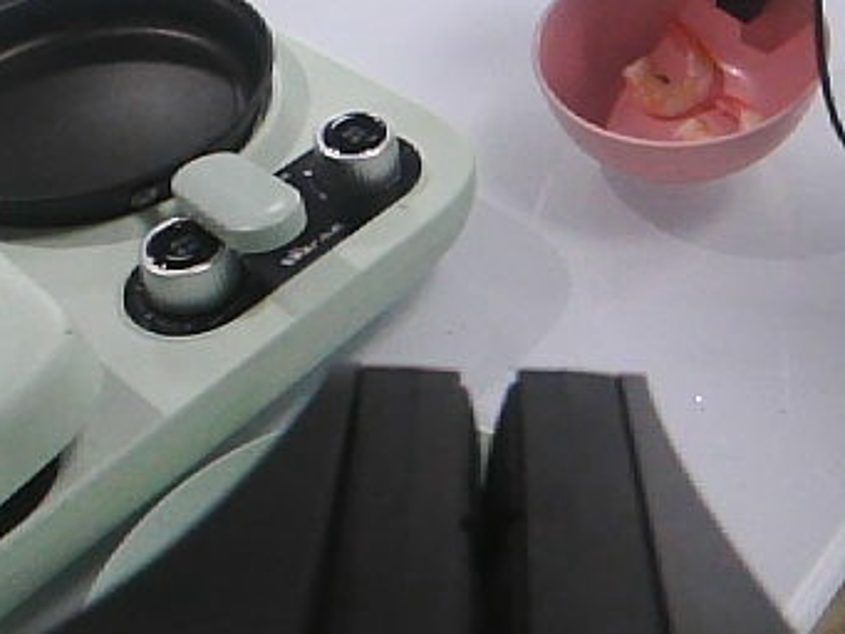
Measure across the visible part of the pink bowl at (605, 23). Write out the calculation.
Actual size ≈ 13.0 cm
Opposite edges: (536, 64), (816, 64)
Size in the image = 816 - 536 = 280 px
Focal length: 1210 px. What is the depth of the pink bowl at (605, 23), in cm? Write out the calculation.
Distance from the camera = focal length * actual size / size in the image = 1210 * 13.0 / 280 = 56.2 cm
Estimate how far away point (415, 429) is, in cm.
10.4
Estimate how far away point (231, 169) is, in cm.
44.6
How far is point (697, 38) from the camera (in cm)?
60.7
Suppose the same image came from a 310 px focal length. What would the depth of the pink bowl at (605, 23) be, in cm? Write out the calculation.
Distance from the camera = focal length * actual size / size in the image = 310 * 13.0 / 280 = 14.4 cm
